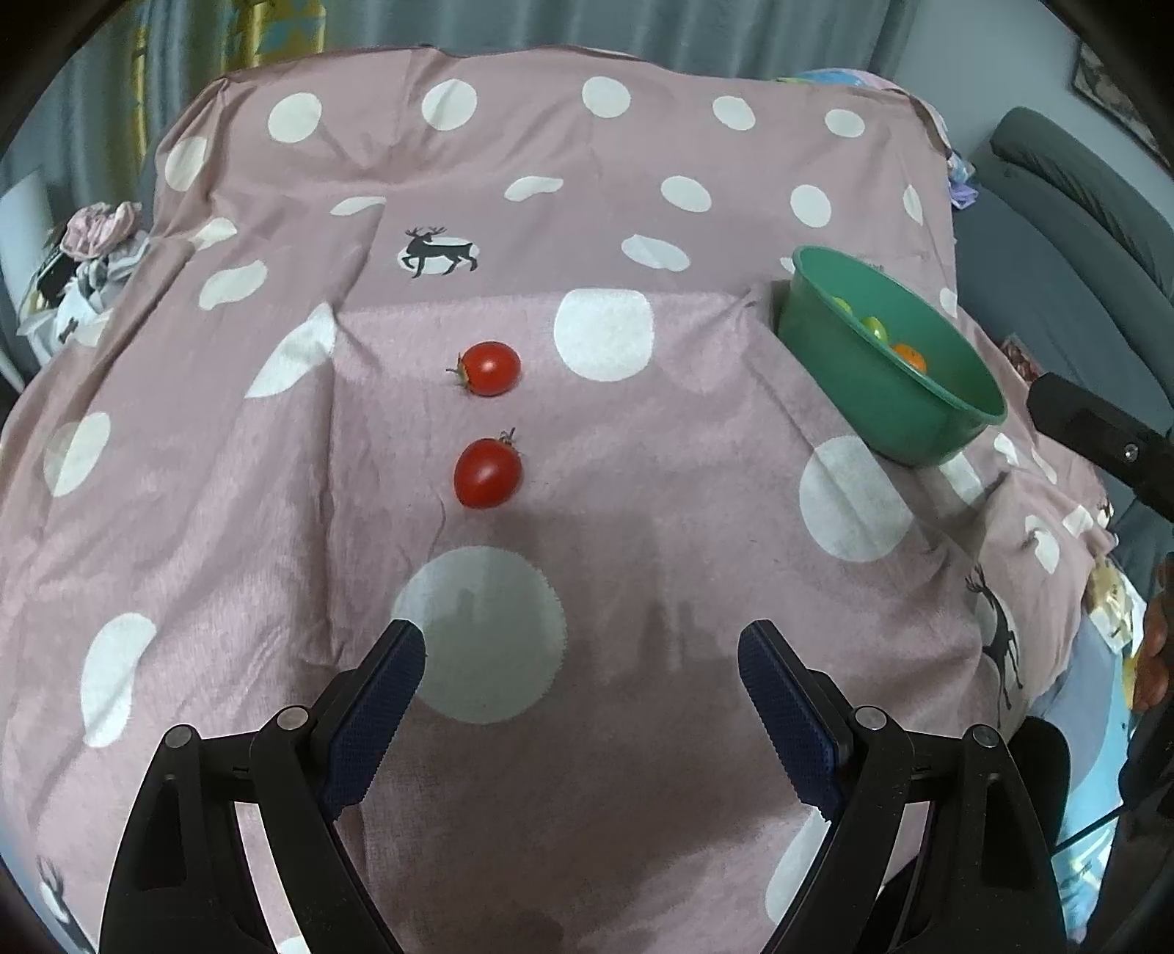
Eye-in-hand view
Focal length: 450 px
direction to move the bowl seen at 915,419 to reach the red fruit seen at 486,475, left or right: left
Carrying the spotted cloth seen at 226,501 to the bowl seen at 915,419 means a horizontal move to the right in the frame.
